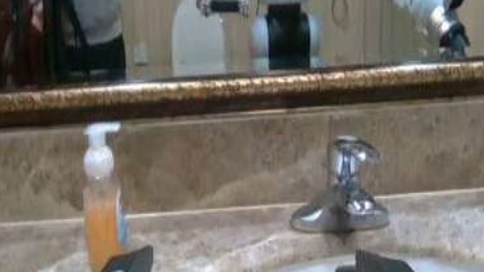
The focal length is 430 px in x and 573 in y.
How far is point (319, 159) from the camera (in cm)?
73.0
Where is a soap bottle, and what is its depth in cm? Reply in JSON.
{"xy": [106, 235], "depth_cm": 56.0}
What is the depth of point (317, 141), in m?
0.72
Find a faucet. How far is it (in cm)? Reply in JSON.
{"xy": [343, 206], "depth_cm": 66.0}
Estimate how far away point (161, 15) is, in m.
2.52
